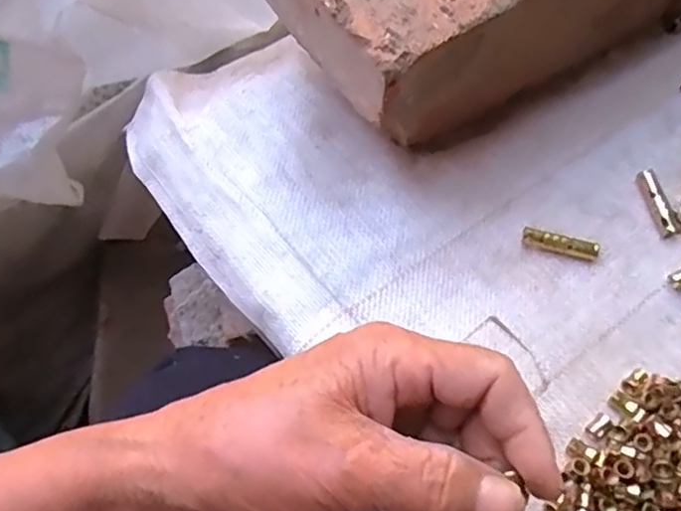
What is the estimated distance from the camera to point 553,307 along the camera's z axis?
1.039ft

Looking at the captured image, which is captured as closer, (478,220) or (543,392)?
(543,392)

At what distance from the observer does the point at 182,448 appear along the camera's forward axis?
195 millimetres

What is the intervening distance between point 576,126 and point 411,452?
252 millimetres

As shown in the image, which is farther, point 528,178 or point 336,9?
point 528,178

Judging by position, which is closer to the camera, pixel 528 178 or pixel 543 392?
pixel 543 392

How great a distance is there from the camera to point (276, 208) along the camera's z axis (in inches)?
12.97

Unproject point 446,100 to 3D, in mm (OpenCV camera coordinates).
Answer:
(54, -79, 313)

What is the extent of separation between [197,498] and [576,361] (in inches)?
7.86

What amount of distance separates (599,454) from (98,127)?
0.45m

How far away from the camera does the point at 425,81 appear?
27.6 cm

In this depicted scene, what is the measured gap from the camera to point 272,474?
18.7 centimetres

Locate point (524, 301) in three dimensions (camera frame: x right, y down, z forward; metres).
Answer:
(0.095, 0.024, 0.317)

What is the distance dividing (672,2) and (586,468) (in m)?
0.30

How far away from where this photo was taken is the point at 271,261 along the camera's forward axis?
1.041 feet

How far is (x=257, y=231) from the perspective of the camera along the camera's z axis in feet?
1.06

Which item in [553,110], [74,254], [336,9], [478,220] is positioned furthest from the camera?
[74,254]

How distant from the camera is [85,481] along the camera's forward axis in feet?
0.66

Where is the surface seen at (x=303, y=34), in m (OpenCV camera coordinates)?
(-0.018, -0.110, 0.304)

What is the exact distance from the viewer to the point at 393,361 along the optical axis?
0.661ft

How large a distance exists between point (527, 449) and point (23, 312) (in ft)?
1.84

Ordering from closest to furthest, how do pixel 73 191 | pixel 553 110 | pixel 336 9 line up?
pixel 336 9 → pixel 553 110 → pixel 73 191

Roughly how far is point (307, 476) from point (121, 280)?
20.87 inches
